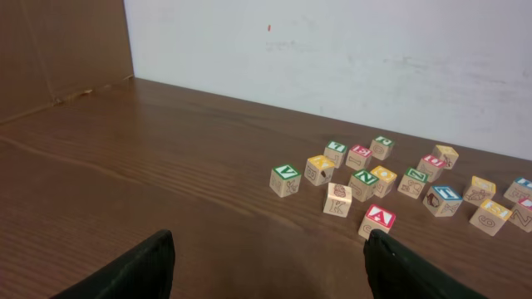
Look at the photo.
**Question:** Test item: indicate whether the cube at (x=490, y=217) is located left or right of the gripper.
**Answer:** right

**Question:** Give the along-axis distance from the fingertip plane to the cube at (x=490, y=217). Roughly is fine.
**Answer:** 20 centimeters

